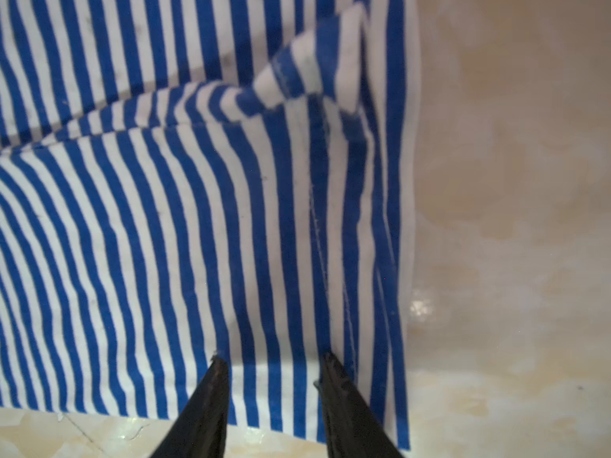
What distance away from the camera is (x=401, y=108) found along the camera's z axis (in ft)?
0.250

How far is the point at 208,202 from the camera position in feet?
0.284

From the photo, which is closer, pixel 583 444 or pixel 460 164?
pixel 460 164

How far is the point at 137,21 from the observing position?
0.235ft

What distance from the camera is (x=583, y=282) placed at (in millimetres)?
92

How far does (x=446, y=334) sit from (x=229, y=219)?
0.271ft

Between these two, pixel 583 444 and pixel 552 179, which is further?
pixel 583 444

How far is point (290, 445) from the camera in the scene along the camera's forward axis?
118mm

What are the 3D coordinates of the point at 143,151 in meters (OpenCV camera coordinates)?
(-0.053, -0.024, 0.080)

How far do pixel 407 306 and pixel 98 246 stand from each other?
0.371 ft

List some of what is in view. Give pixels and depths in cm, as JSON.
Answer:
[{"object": "cloth", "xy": [110, 238], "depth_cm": 9.1}]

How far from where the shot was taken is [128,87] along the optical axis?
0.077m

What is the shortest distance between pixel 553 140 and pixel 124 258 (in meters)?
0.140

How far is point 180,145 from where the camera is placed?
0.079m

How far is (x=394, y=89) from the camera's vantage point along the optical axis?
0.244ft

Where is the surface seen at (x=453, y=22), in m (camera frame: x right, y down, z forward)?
(0.038, -0.050, 0.072)
